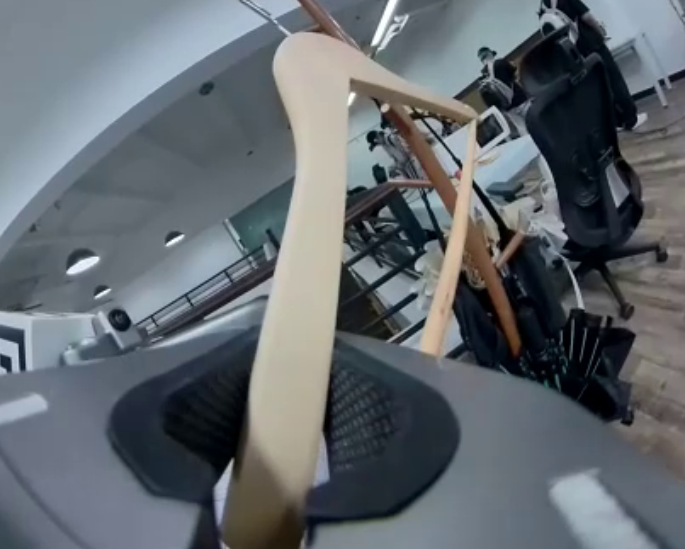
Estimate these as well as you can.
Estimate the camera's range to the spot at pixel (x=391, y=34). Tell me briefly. 2.89 m.
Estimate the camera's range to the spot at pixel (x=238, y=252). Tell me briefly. 6.47 m.
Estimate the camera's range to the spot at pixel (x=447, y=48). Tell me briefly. 3.38 m.
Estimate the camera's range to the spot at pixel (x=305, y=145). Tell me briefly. 0.10 m.
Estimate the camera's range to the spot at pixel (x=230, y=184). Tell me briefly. 5.51 m.
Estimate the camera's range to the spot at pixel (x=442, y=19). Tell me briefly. 2.93 m.
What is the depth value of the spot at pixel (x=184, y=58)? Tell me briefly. Roughly 0.87 m from the viewpoint.
